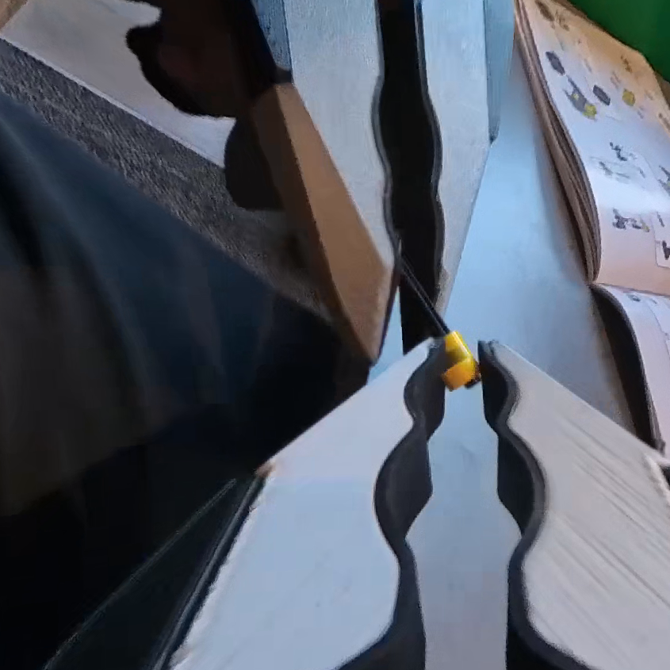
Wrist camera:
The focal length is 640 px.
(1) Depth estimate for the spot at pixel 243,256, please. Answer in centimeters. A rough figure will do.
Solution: 105
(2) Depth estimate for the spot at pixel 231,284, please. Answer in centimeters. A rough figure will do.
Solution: 34
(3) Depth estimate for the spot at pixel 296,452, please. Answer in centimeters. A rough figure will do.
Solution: 10
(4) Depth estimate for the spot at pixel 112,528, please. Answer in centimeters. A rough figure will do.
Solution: 27
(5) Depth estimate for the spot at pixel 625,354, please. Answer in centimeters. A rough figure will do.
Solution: 27
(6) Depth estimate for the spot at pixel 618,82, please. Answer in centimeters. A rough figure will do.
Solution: 37
